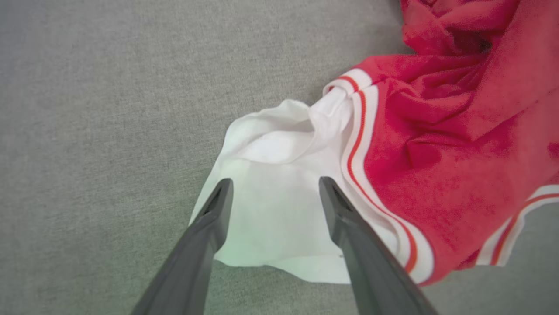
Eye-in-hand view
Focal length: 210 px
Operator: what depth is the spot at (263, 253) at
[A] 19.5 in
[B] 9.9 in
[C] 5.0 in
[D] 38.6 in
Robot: C
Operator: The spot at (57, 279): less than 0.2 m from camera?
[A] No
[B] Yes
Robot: B
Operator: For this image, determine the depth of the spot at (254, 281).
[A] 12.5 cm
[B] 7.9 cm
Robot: A
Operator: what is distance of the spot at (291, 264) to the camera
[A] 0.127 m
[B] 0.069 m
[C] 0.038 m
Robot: A
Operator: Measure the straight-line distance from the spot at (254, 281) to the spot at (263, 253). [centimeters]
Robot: 1.8 cm
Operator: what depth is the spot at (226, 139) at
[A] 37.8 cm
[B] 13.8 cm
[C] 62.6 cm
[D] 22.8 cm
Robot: B
